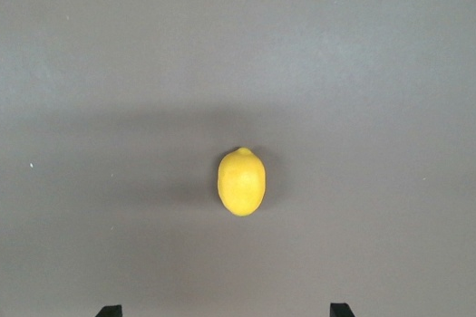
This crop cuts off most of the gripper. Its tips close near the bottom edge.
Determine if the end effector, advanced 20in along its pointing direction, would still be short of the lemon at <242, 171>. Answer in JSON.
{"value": false}
